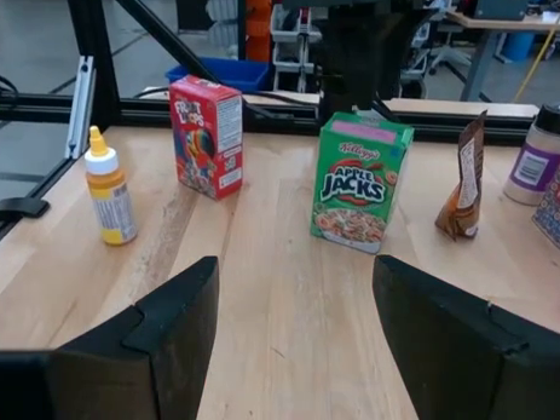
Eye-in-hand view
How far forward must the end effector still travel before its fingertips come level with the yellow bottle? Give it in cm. 24.2 centimeters
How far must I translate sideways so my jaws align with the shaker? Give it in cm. 30.5 centimeters right
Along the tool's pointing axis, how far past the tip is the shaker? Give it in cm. 31.9 centimeters
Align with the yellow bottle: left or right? left
